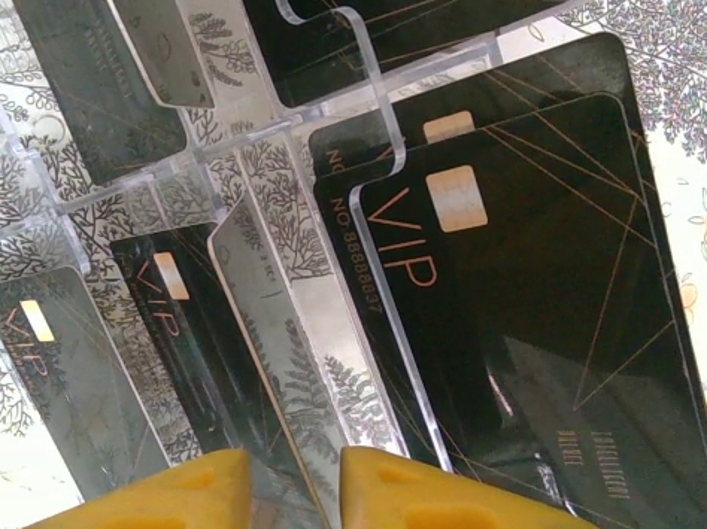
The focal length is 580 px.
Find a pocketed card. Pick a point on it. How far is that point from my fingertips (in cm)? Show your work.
Where the fingertips would meet: pixel (296, 474), depth ≈ 9.3 cm
Pocketed card: pixel (512, 242), depth ≈ 9.7 cm
Forward = object depth − fingertip depth = 9.7 − 9.3 = 0.4 cm
Right of the fingertips ≈ 3.6 cm
Down from the fingertips ≈ -3.7 cm
Straight-line distance = √(forward² + right² + down²) = √(0.4² + 3.6² + (-3.7)²) = 5.2 cm
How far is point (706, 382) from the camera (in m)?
0.268
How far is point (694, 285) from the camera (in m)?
0.260
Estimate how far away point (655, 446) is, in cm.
9.7
